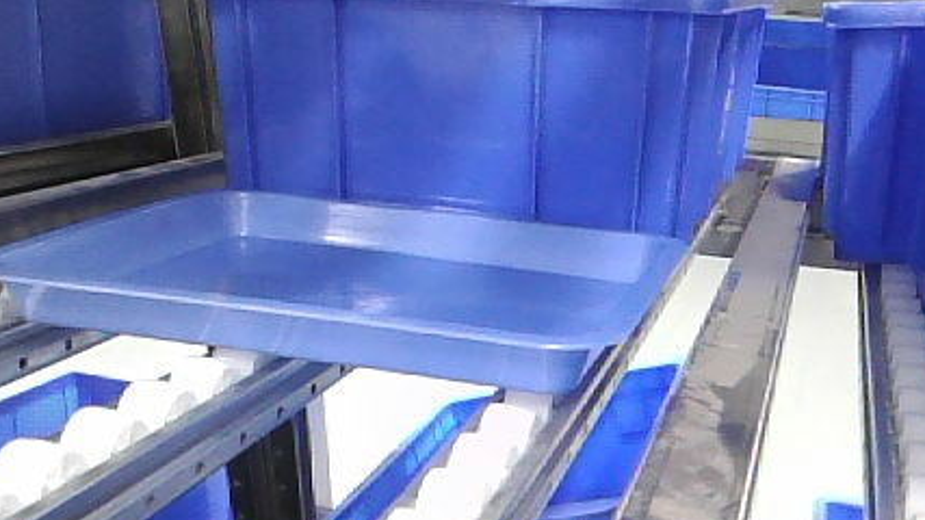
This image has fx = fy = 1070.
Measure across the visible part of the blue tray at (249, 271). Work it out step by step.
Physical size ~ 32.8 cm
Opposite edges: (14, 244), (638, 318)
Apparent size = sqrt((638 - 14)**2 + (318 - 244)**2) = 628 px
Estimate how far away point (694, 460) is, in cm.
37.0
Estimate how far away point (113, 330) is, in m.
0.521
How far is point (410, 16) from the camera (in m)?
0.685
